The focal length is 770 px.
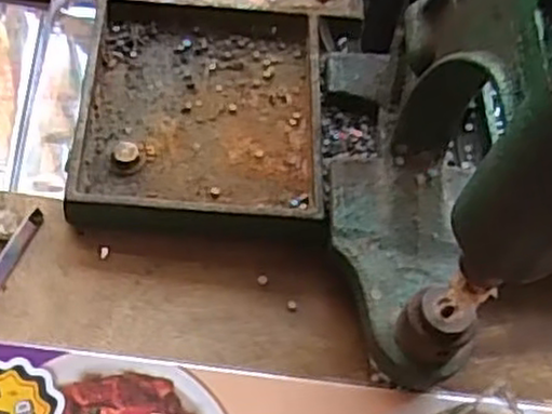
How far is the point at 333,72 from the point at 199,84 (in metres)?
0.077

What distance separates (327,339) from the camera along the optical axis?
0.388 meters

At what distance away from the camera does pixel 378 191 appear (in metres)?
0.398

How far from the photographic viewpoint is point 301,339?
386 mm

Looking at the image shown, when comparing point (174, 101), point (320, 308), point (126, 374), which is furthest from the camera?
point (174, 101)

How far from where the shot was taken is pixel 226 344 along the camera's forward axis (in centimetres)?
37.9

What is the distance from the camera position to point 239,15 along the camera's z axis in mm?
470

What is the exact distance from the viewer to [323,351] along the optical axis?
38.5cm

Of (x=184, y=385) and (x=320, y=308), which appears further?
(x=320, y=308)

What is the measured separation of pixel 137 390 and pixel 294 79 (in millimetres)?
203

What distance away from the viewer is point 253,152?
425 millimetres

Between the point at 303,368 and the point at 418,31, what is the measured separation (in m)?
0.174

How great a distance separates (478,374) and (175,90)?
22.2 cm

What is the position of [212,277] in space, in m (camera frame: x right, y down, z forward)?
(-0.033, 0.036, 0.397)

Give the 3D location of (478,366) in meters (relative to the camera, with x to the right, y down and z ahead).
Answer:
(0.100, 0.079, 0.396)

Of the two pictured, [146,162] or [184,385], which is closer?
[184,385]

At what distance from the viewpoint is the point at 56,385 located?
13.67 inches

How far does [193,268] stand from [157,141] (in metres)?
0.075

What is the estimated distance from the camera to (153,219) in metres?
0.396

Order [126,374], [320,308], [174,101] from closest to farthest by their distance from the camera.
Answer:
[126,374] → [320,308] → [174,101]

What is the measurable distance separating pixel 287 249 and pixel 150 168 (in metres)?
0.085

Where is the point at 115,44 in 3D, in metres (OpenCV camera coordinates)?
(-0.095, -0.096, 0.451)

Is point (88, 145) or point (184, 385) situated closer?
point (184, 385)
